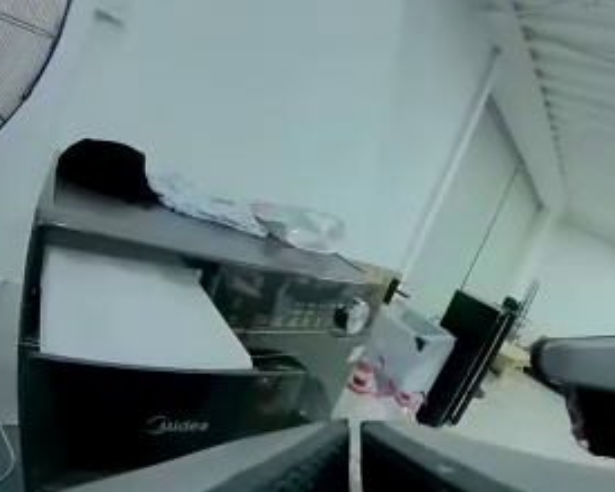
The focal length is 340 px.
Prompt: Quick one: depth of the spot at (175, 133)? Give it in millimetres. Roughly is fine. Leave out the unit.
Response: 1096

Prompt: When you look at this picture and think about how far things are from the camera, which would you say is nearer, the spot at (486, 432) or the spot at (90, 130)?
Response: spot at (90, 130)

Prompt: Which is further off, the spot at (65, 253) or the spot at (365, 403)?
Response: spot at (365, 403)

Prompt: What is the distance between the camera and the spot at (598, 142)? Give it in millimetres. Roughly is fine. Leave out the unit.
Response: 2537

Prompt: In three-dimensional space, how far apart are the spot at (598, 142) and the spot at (175, 133)? Give it in millimetres. Roughly is fine. Leave out the unit.
Response: 3651

Prompt: I'd like to know the distance between the spot at (90, 130) and the spot at (65, 253). Give it in millimetres. Roughly is fine. Leave out the unit.
Response: 805

Prompt: what is distance of the spot at (79, 325) to the camera
Give it in millimetres. Roughly is fine. Leave out the unit.
Response: 249

